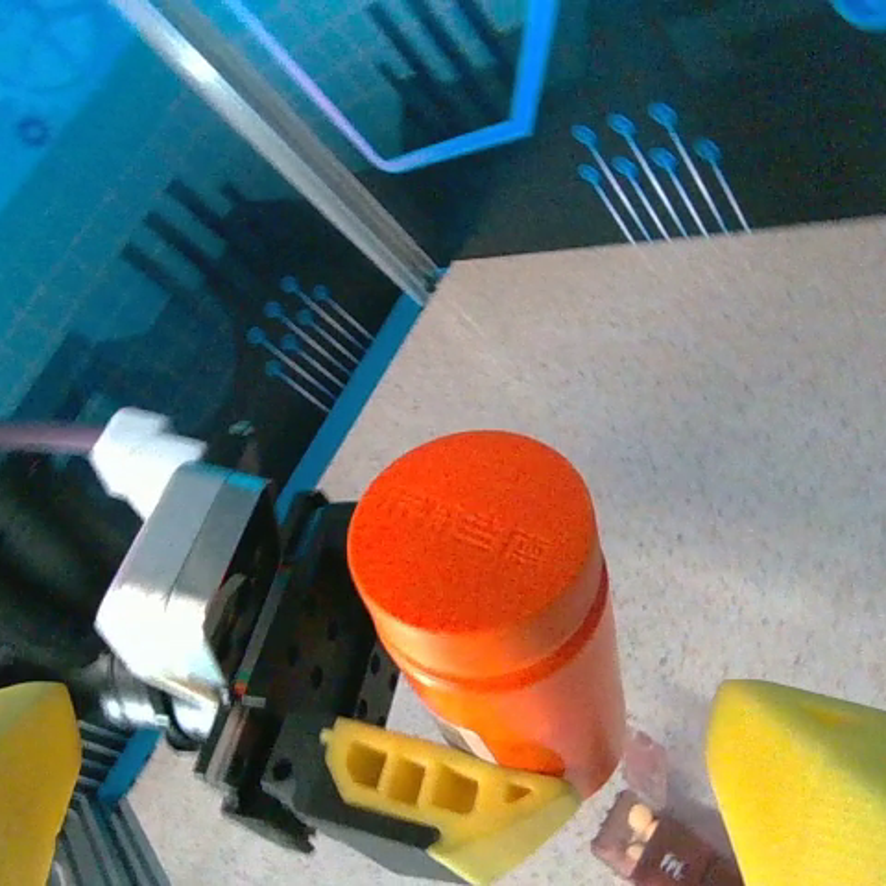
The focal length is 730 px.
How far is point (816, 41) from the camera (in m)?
0.424
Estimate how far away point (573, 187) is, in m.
0.651
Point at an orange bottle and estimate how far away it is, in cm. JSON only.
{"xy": [477, 563], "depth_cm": 13.5}
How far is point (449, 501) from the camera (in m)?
0.148
